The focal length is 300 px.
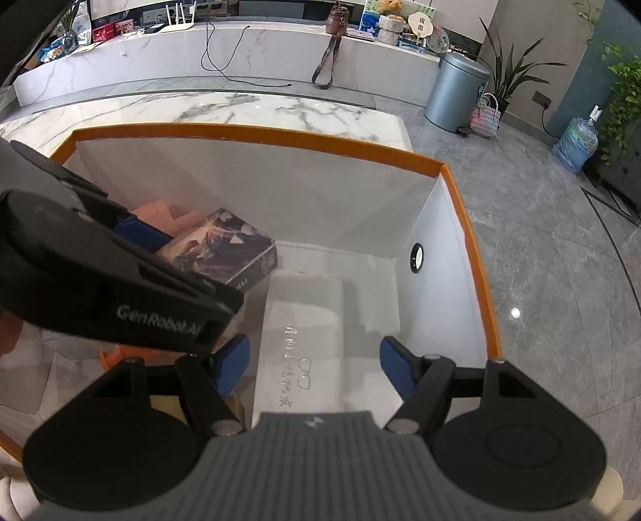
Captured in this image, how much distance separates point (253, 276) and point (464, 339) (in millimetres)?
122

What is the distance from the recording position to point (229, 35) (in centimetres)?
113.2

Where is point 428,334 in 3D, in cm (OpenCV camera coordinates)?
(7.3, 4.1, 18.2)

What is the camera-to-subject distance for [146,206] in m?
0.207

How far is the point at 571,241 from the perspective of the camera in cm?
100.7

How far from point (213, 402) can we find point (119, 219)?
0.122m

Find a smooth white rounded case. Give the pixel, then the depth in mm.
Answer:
[301, 341], 189 mm

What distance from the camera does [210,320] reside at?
9.9 centimetres

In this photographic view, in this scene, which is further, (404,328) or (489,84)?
(489,84)

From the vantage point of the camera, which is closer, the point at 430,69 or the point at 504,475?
the point at 504,475

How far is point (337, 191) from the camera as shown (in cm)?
20.9

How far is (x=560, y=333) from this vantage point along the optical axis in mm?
730

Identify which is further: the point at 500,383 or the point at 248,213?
the point at 248,213

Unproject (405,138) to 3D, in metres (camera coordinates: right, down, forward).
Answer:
(0.134, -0.198, 0.409)

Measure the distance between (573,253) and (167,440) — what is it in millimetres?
1487

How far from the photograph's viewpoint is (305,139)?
0.176 m

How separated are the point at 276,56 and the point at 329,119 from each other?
1233 millimetres

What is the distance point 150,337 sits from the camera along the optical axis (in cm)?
7.8
